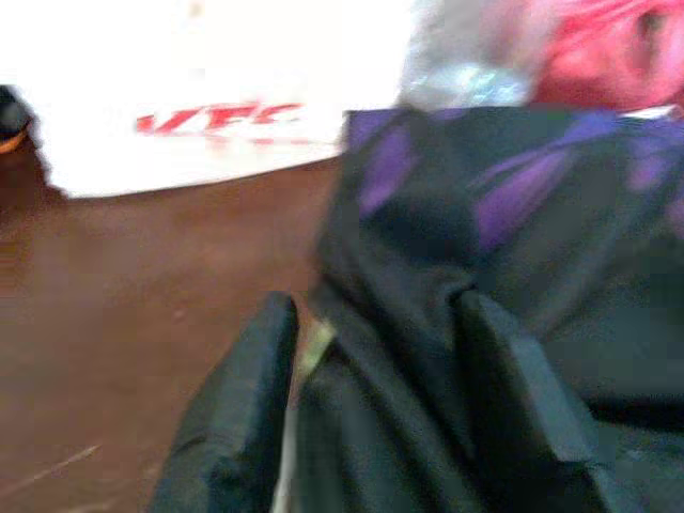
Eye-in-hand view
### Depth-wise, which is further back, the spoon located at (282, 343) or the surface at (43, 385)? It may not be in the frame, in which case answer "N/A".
N/A

### black-and-purple garment visible? Yes or no?
Yes

### Tell me how far it is between the surface at (191, 311) and the surface at (210, 281).
Approximately 0.9 inches

